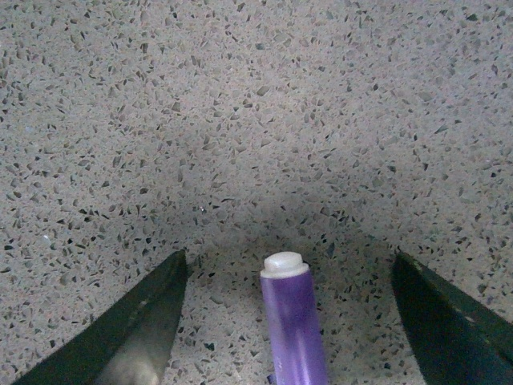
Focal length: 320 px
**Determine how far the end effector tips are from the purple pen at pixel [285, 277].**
Around 10 mm, I'd say.

